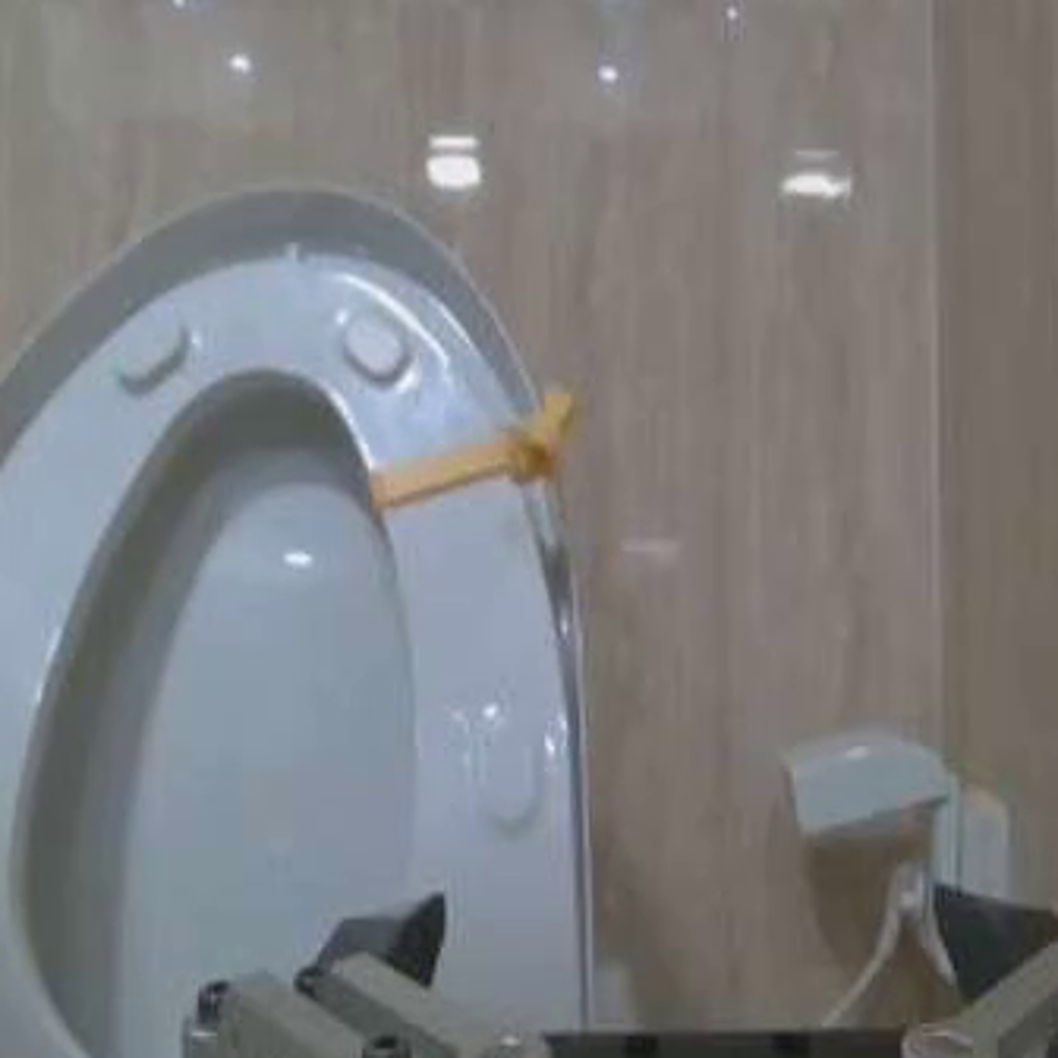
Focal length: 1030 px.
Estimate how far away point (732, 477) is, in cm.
87.4
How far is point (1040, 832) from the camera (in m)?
0.671
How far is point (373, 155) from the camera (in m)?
0.884
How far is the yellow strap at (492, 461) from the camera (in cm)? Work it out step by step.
True size ≈ 10.7 cm
Edge pixels: (392, 509), (571, 424)
Size in the image = √((571 − 392)² + (509 − 424)²) = 198 px
Distance from the camera = focal length × true size / size in the image = 1030 × 10.7 / 198 = 55.7 cm
